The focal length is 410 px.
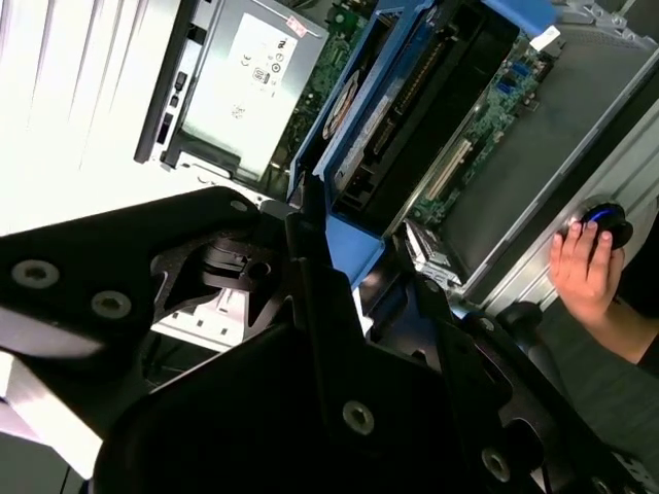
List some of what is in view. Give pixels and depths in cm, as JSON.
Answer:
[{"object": "round control", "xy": [605, 217], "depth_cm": 54.5}]

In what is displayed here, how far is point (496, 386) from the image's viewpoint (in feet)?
0.348

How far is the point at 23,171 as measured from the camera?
0.500 meters

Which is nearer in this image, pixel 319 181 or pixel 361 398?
pixel 361 398

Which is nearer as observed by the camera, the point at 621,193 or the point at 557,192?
the point at 557,192

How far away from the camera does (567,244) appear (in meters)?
0.574

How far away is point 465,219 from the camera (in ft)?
1.617

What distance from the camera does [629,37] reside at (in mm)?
320

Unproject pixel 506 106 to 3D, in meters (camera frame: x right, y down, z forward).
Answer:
(0.209, -0.163, 0.476)

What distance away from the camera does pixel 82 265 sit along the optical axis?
2.75 inches

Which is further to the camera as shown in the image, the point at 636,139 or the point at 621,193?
the point at 621,193

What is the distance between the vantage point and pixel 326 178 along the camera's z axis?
151 millimetres

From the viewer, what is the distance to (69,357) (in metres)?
0.063

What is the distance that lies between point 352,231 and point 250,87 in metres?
0.234

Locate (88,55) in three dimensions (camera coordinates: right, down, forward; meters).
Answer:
(-0.261, -0.207, 0.438)

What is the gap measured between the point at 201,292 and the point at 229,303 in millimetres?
530

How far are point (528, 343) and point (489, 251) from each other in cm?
31.1

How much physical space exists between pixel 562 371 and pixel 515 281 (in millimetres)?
1613
